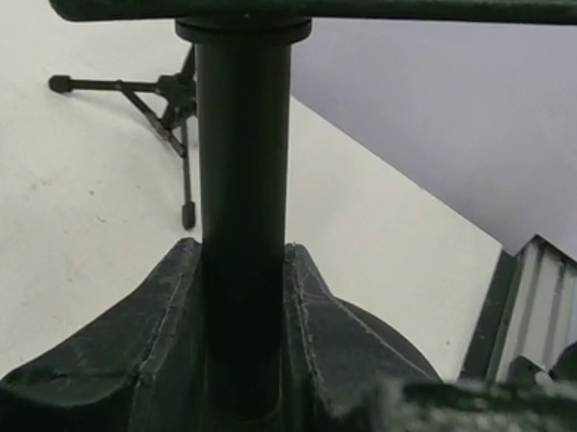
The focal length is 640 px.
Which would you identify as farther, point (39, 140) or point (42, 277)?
point (39, 140)

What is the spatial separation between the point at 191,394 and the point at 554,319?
2.178 feet

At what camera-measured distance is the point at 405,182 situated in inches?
29.06

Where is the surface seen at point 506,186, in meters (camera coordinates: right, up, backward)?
(0.256, 0.035, -0.757)

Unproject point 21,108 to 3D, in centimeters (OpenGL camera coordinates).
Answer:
(-23.7, 9.5, -55.3)

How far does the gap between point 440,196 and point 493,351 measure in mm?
239

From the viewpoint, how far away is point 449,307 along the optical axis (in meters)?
0.623

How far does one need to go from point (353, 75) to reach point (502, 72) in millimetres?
172

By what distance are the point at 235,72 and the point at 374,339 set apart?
0.048 metres

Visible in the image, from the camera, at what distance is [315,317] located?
97mm

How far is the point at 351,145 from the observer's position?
74.3 centimetres

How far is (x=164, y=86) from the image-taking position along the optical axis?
1.850 ft

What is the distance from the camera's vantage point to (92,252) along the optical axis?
48.4 centimetres

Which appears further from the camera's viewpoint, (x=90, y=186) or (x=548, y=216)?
(x=548, y=216)

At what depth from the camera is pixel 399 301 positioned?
23.56 inches

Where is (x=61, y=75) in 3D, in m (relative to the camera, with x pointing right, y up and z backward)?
(-0.213, 0.131, -0.583)

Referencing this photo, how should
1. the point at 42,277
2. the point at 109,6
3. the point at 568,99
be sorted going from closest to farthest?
the point at 109,6, the point at 42,277, the point at 568,99

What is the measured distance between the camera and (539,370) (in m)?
0.615

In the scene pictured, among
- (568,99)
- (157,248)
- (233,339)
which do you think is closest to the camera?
(233,339)

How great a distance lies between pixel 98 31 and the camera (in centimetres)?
68.1

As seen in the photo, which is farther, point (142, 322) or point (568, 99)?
point (568, 99)

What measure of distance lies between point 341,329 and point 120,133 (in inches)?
20.86

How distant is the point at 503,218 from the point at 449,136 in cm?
12.1
